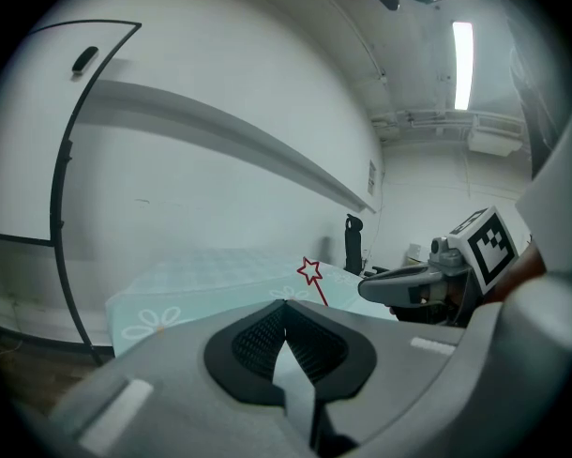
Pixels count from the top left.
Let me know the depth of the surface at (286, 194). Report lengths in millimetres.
1116 millimetres, roughly.
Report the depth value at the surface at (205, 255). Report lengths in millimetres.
Around 648 millimetres.
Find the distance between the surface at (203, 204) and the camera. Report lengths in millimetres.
716 millimetres or so.
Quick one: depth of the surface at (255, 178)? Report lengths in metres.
I'd estimate 0.909 metres.
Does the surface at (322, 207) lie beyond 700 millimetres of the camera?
Yes.
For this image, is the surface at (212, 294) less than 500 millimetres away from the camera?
Yes.
